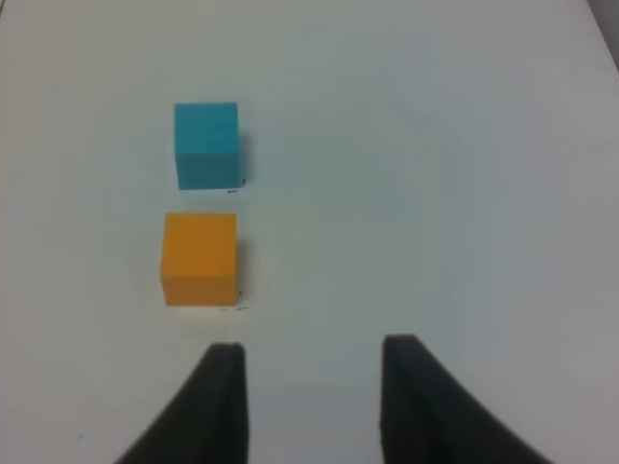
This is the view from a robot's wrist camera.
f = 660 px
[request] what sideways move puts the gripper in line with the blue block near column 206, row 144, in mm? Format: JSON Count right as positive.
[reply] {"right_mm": -43}
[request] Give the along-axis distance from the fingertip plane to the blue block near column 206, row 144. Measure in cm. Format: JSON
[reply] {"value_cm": 29.3}
